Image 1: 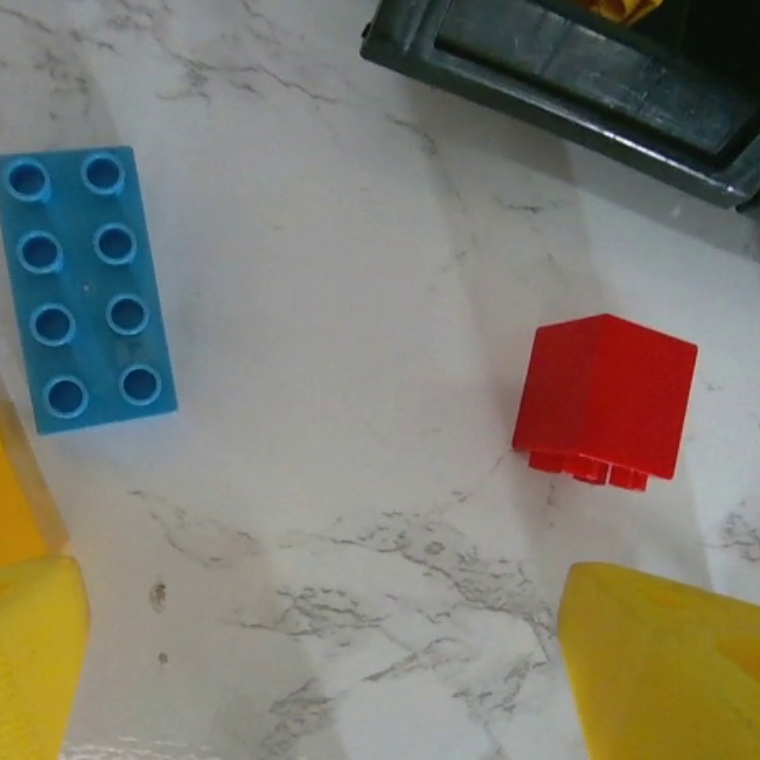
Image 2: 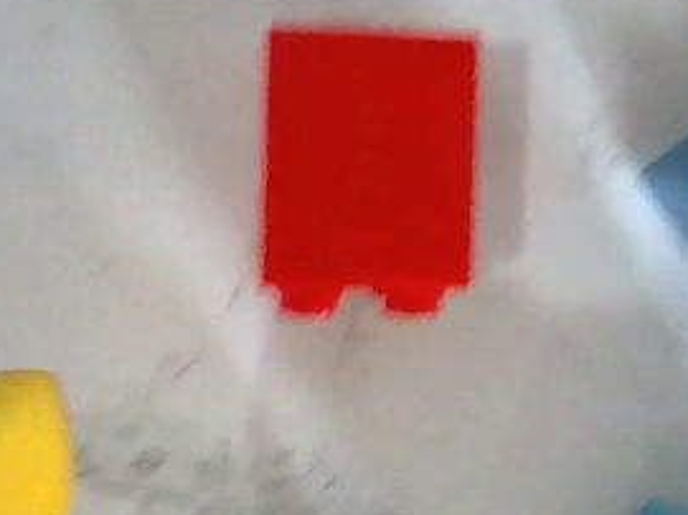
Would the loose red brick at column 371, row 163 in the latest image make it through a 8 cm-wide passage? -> yes
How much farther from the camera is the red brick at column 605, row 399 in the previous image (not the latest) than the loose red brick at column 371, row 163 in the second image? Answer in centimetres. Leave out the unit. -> 2.3
